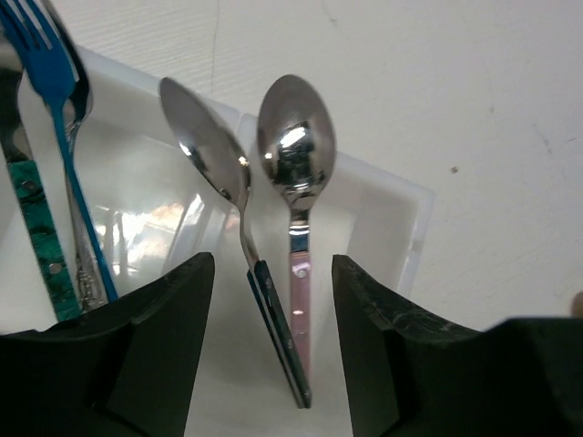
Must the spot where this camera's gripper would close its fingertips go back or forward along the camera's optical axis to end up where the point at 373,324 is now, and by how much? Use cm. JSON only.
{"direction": "back", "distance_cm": 6.9}

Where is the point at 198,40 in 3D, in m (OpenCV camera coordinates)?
(-0.063, -0.133, 0.260)

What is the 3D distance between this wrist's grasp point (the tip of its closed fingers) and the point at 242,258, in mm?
106

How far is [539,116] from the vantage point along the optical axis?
338 millimetres

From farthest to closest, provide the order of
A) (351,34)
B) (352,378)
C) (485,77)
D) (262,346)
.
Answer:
(485,77)
(351,34)
(262,346)
(352,378)

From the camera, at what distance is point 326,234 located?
0.888 ft

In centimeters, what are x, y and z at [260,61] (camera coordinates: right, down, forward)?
(-1.8, -12.2, 27.1)

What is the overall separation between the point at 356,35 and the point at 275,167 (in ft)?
0.596

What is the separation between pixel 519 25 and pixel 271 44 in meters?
0.252

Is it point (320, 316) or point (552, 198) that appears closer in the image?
point (320, 316)

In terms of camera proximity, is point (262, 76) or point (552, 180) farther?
point (552, 180)

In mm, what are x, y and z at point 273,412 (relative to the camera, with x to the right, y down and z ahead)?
(-8, 135, 251)

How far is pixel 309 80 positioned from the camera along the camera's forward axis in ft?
0.917

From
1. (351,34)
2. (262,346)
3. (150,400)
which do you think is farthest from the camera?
(351,34)

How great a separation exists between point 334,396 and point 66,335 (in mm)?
239

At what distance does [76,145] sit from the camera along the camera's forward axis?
0.756 ft

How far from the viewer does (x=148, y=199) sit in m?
0.241

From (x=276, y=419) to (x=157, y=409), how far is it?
0.189 m

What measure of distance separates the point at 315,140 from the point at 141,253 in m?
0.139

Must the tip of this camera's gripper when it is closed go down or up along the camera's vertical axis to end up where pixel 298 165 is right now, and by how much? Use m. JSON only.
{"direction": "up", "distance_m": 0.045}

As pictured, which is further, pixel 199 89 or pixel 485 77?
pixel 485 77

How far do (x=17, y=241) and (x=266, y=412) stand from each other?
7.73 inches

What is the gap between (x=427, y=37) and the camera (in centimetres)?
31.2

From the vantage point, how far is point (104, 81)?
168 mm

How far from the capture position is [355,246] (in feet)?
0.898

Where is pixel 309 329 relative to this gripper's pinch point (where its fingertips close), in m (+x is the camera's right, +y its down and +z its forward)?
(0.021, 0.050, 0.074)

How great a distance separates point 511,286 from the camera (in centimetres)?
31.3
